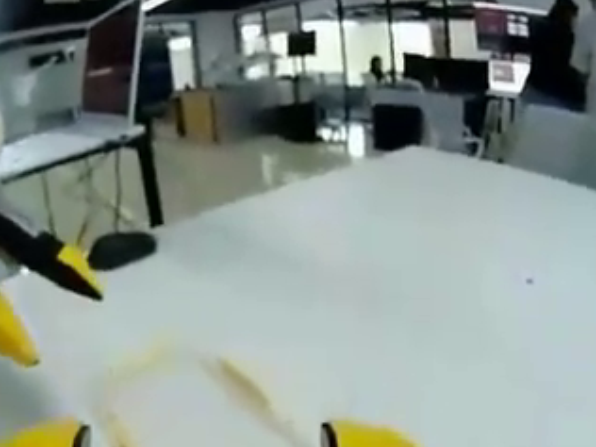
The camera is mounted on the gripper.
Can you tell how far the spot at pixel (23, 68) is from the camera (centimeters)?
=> approx. 393.9 centimeters
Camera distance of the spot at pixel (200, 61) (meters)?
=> approx. 5.366 meters
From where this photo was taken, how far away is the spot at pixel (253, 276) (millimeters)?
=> approx. 470 millimeters
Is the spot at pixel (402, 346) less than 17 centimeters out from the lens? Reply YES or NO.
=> NO
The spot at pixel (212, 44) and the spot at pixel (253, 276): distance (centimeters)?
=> approx. 570.0 centimeters
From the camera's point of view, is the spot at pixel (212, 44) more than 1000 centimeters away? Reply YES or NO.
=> NO
